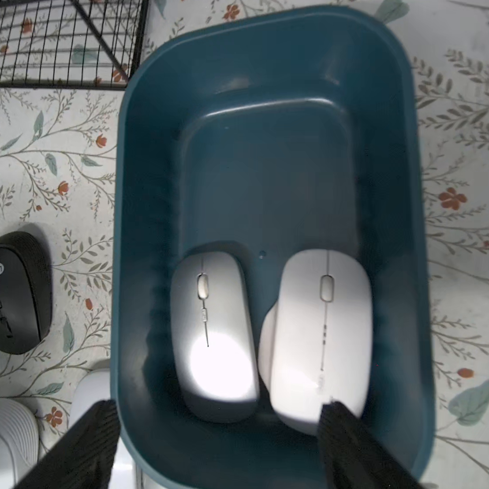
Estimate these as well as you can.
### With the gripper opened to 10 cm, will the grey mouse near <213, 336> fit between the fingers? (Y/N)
Y

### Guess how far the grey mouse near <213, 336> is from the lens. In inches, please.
I'd say 7.9 in.

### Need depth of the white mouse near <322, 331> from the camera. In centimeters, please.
18.4 cm or so.

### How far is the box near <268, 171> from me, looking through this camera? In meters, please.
About 0.225 m.

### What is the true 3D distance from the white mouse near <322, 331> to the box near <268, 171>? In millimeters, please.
My estimate is 113 mm.

